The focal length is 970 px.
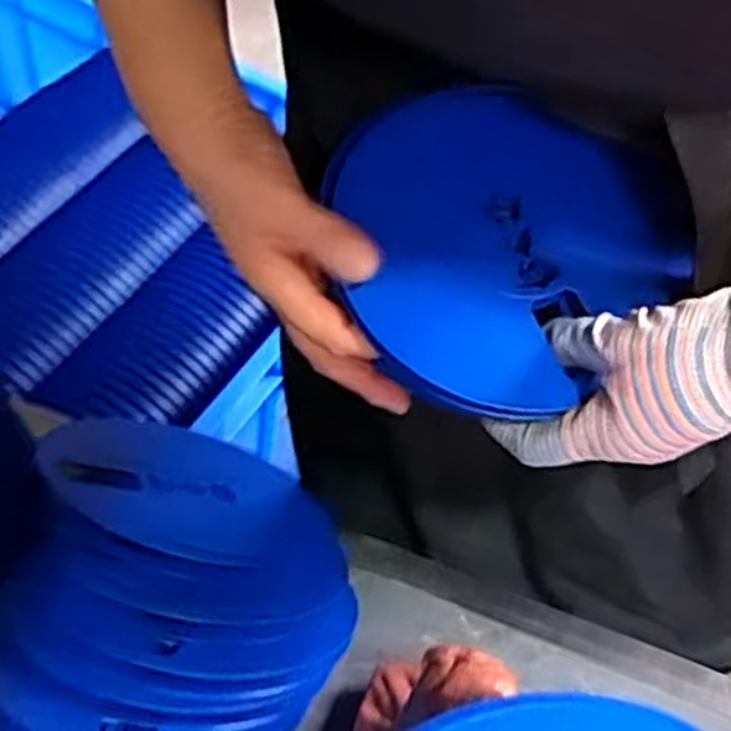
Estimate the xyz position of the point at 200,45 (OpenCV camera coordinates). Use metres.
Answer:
(-0.070, -0.138, 0.446)

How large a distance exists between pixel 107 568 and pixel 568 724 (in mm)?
314

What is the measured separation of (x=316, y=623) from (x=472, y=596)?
4.25 inches

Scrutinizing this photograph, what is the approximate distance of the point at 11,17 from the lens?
43.82 inches

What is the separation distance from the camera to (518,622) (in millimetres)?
568

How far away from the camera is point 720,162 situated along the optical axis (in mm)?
413

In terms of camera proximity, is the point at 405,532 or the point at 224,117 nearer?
the point at 224,117

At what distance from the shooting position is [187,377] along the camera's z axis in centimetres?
88.2

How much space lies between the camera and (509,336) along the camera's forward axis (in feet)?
1.46

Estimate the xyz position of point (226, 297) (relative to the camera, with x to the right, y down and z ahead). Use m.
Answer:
(-0.127, -0.061, 0.933)

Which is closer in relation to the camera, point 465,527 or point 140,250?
point 465,527

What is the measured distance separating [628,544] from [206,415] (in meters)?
0.36

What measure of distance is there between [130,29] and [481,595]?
0.36 meters

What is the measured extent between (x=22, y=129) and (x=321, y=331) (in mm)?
677

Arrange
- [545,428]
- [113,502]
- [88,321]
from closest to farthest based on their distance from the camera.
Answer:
1. [545,428]
2. [113,502]
3. [88,321]

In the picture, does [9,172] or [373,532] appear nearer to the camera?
[373,532]

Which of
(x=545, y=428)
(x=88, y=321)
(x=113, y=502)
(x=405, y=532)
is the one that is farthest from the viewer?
(x=88, y=321)

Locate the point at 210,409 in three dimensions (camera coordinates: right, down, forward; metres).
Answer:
(-0.122, 0.037, 0.794)

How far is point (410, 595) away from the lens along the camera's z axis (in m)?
0.58

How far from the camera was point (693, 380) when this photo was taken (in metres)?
0.38

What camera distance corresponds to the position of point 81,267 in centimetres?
92.5

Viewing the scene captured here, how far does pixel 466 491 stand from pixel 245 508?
0.14 metres

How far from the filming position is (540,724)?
0.29m
